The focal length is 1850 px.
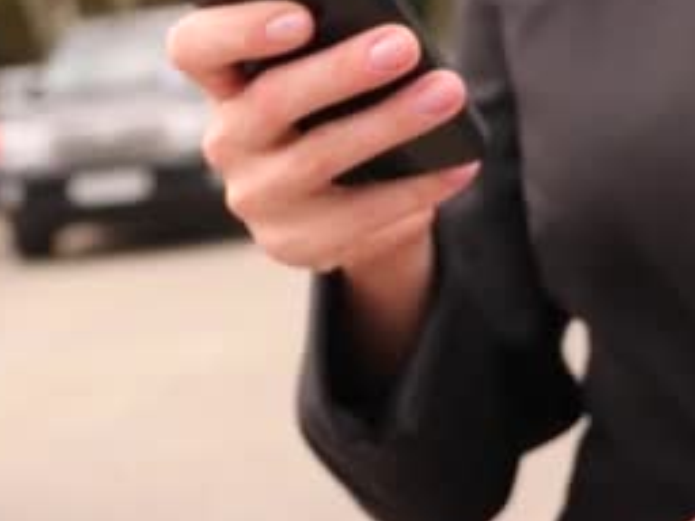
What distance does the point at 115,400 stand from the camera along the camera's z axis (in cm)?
788

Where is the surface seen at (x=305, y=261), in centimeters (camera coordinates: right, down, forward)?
(-3, 0, 124)

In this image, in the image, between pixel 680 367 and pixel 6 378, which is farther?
pixel 6 378

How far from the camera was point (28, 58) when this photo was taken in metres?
44.5

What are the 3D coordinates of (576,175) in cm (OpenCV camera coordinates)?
(15, -6, 120)

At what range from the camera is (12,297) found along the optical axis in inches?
471

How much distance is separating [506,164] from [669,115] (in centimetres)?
21

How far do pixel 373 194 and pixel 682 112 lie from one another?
0.21 meters

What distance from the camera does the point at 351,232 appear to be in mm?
1211

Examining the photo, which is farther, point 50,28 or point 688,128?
point 50,28

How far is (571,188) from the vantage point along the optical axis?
3.96ft

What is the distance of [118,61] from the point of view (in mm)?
13922

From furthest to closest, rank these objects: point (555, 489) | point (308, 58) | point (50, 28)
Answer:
point (50, 28) → point (555, 489) → point (308, 58)

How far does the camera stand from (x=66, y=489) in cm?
641

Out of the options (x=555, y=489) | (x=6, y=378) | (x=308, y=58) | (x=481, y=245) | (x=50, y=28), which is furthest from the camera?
(x=50, y=28)

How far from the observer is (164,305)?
34.6 ft

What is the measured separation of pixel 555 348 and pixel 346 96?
369 mm

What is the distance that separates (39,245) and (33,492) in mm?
7463

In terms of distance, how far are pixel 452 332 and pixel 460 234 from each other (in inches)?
2.8

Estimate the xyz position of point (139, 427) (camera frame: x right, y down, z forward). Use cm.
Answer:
(-82, 66, 730)

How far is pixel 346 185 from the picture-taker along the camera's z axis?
1213 mm

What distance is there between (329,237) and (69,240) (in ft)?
46.9
